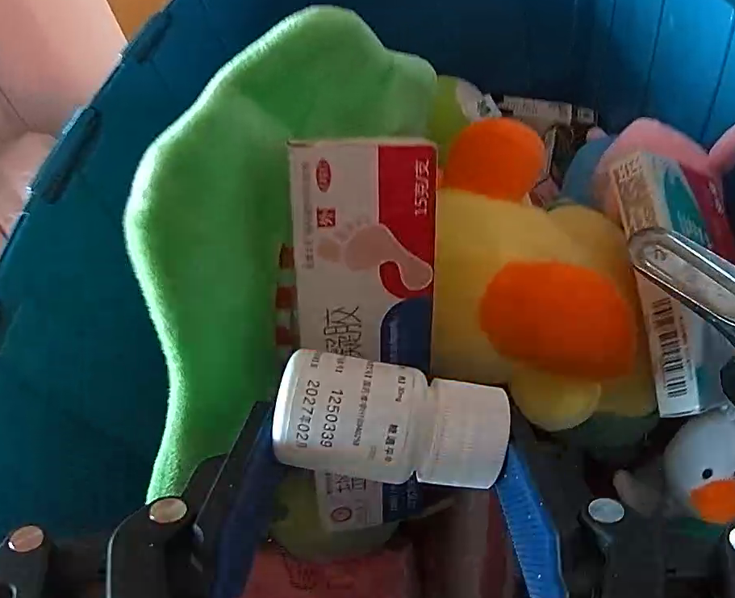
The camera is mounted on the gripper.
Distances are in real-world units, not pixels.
Measured point to point, pixel (x=209, y=56) and pixel (x=121, y=291) are 18.7cm apart.
Weighing pixel (x=83, y=353) against pixel (x=23, y=78) for camera distance, the nearer is pixel (x=83, y=353).
Of pixel (x=164, y=568) and pixel (x=121, y=291), the one sitting further away is pixel (x=121, y=291).
distance from pixel (x=23, y=78) to pixel (x=164, y=568) is roughly 100.2cm
Comparing how far pixel (x=209, y=56) and pixel (x=365, y=470) are from the camera, the farther is pixel (x=209, y=56).
